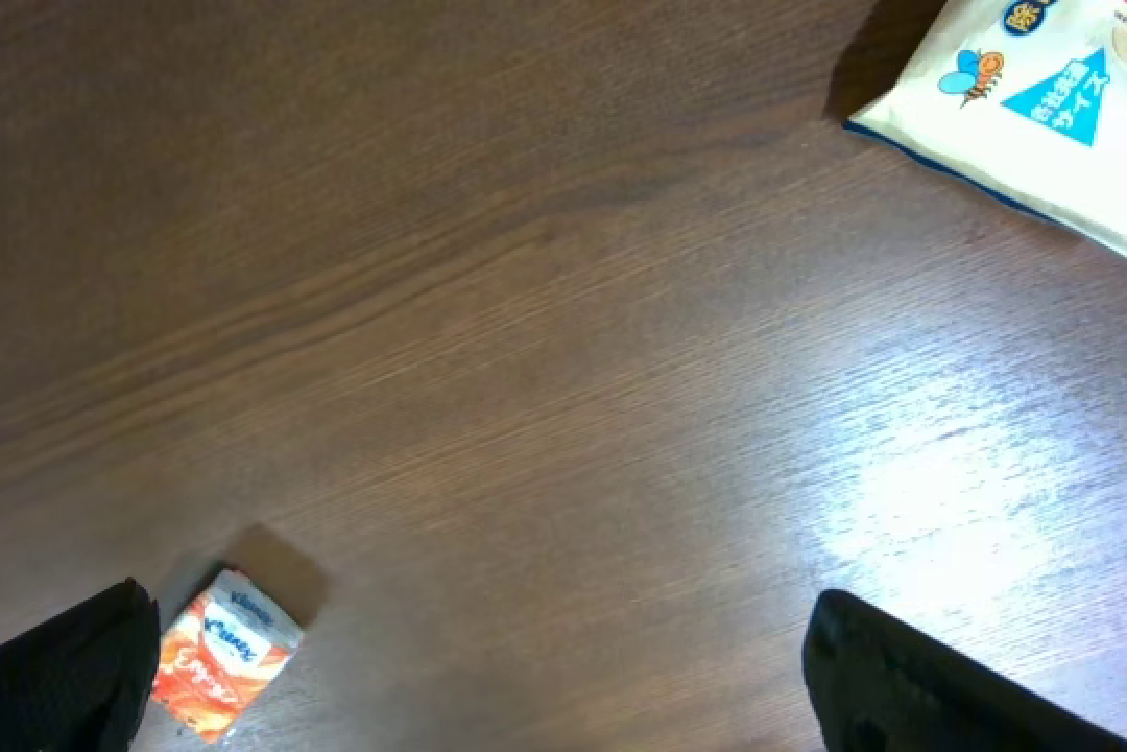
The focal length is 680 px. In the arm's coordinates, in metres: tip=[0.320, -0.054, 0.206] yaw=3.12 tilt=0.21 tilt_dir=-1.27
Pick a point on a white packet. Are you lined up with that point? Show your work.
White packet: at (1025, 105)
Where the gripper would land: (512, 341)
Gap right in the image ≈ 0.181 m
Gap up in the image ≈ 0.094 m
Image right, in the arm's axes = (cos(yaw), sin(yaw)) = (cos(3.12), sin(3.12)) = (-1.000, 0.022)
Image up, in the arm's axes = (-sin(yaw), cos(yaw)) = (-0.022, -1.000)
Move = gap right * image right + gap up * image up = 0.181 * (-1.000, 0.022) + 0.094 * (-0.022, -1.000) = (-0.183, -0.090) m
Target = tip + move = (0.320, -0.054) + (-0.183, -0.090) = (0.137, -0.144) m
Length of the move = sqrt((-0.183)^2 + (-0.090)^2) = 0.204 m
Lined up (within 0.02 m)? 0.204 >= 0.02, so no
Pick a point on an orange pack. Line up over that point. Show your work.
Orange pack: at (226, 652)
Where the gripper would land: (512, 341)
Gap right in the image ≈ -0.141 m
Gap up in the image ≈ -0.158 m
Image right, in the arm's axes = (cos(yaw), sin(yaw)) = (cos(3.12), sin(3.12)) = (-1.000, 0.022)
Image up, in the arm's axes = (-sin(yaw), cos(yaw)) = (-0.022, -1.000)
Move = gap right * image right + gap up * image up = -0.141 * (-1.000, 0.022) + (-0.158) * (-0.022, -1.000) = (0.144, 0.155) m
Target = tip + move = (0.320, -0.054) + (0.144, 0.155) = (0.464, 0.101) m
Length of the move = sqrt(0.144^2 + 0.155^2) = 0.212 m
Lined up before moving (within 0.02 m)? 0.212 >= 0.02, so no
